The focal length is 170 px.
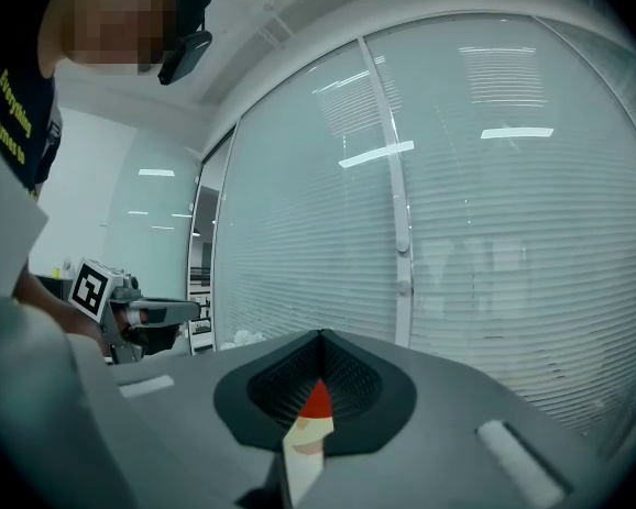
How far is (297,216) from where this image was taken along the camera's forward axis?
1.962 feet

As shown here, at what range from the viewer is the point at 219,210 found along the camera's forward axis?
101.0 centimetres

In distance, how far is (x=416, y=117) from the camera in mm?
356

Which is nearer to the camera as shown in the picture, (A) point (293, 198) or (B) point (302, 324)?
(B) point (302, 324)

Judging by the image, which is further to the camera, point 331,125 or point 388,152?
point 331,125

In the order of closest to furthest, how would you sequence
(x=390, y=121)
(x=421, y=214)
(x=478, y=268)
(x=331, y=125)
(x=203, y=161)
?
(x=478, y=268) < (x=421, y=214) < (x=390, y=121) < (x=331, y=125) < (x=203, y=161)

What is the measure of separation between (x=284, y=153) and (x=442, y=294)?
79.4cm

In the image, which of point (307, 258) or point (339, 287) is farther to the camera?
point (307, 258)

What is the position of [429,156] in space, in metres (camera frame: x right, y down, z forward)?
(0.290, -0.255, 0.341)

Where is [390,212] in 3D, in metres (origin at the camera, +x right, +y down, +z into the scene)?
(0.190, -0.110, 0.406)

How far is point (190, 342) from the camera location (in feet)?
4.913

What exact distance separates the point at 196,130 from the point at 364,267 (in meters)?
2.664

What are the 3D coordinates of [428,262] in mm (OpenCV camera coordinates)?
(257, 19, 342)

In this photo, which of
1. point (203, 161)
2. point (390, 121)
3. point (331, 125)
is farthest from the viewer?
point (203, 161)

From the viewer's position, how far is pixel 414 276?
0.359 meters

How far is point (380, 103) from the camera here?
16.51 inches

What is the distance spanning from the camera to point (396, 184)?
1.284 feet

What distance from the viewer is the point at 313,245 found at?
54.7 cm

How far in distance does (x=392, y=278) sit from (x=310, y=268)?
0.260 metres

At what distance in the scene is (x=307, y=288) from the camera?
54.7 centimetres

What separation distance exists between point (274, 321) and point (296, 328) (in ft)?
0.394

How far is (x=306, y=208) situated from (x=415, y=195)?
1.168ft

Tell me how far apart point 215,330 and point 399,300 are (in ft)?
3.742
